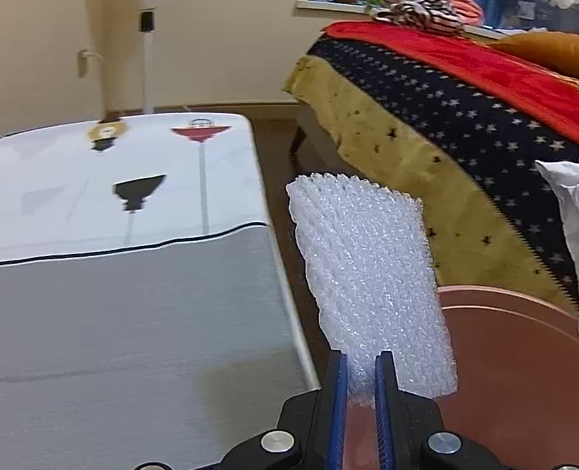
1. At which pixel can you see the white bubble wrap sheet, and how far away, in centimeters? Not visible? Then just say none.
(369, 272), 15.3 cm
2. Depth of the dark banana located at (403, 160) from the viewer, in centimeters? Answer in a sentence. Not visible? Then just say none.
none
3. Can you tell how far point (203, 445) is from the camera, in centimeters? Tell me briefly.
Around 17.8 cm.
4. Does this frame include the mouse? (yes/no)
no
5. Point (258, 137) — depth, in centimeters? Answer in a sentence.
I'd estimate 148.7 cm.
